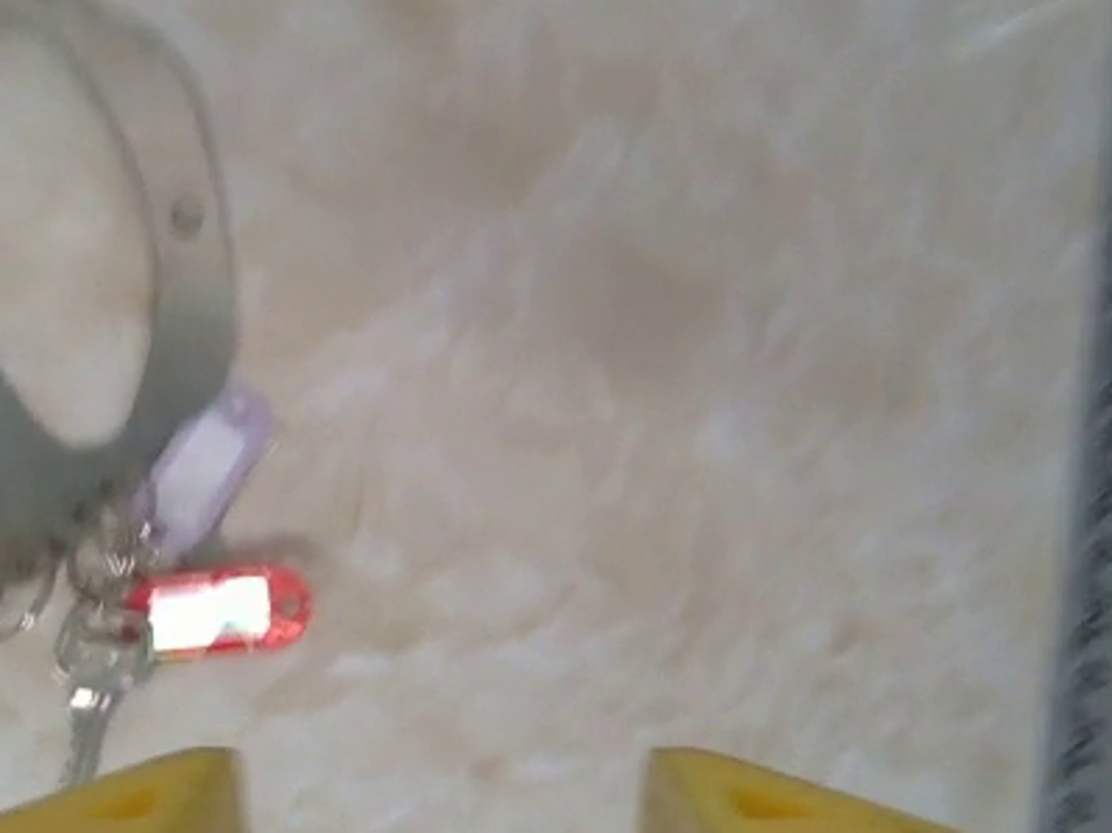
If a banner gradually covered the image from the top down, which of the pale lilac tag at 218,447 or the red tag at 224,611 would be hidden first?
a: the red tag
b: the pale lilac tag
b
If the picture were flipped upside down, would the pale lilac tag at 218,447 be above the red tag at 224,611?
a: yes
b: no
b
